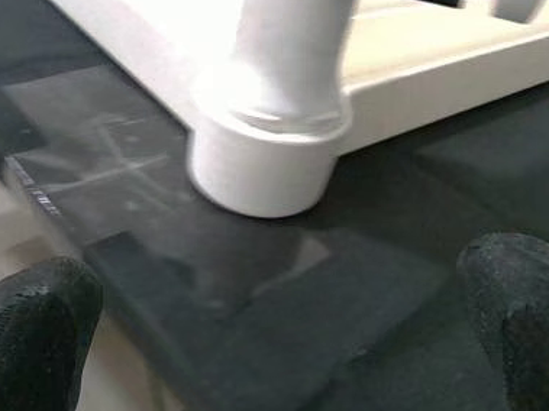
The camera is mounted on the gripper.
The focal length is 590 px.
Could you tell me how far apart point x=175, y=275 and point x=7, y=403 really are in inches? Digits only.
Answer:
4.8
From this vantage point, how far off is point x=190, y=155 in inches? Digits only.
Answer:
9.0
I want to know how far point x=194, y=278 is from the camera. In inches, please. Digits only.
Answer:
7.4
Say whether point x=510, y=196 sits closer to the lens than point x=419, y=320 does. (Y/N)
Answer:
N
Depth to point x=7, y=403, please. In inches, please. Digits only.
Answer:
2.7
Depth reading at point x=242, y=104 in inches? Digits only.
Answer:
8.1
